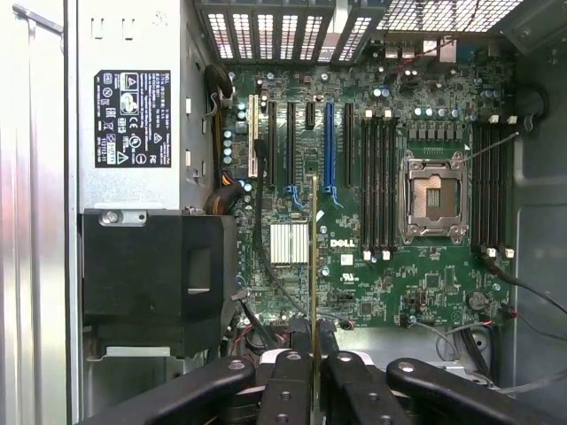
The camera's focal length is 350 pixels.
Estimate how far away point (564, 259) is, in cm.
32.1
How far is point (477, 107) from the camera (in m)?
0.384
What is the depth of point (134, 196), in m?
0.230
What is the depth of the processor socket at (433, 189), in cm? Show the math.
Actual size ≈ 8.4 cm
Endpoints: (433, 159), (433, 235)
Size in the image = 235 - 159 = 76 px
Distance from the camera = focal length * actual size / size in the image = 350 * 8.4 / 76 = 38.7 cm
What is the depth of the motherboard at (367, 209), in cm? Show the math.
Actual size ≈ 29.7 cm
Endpoints: (367, 326), (369, 56)
Size in the image = sqrt((369 - 367)^2 + (326 - 56)^2) = 270 px
Distance from the camera = focal length * actual size / size in the image = 350 * 29.7 / 270 = 38.5 cm
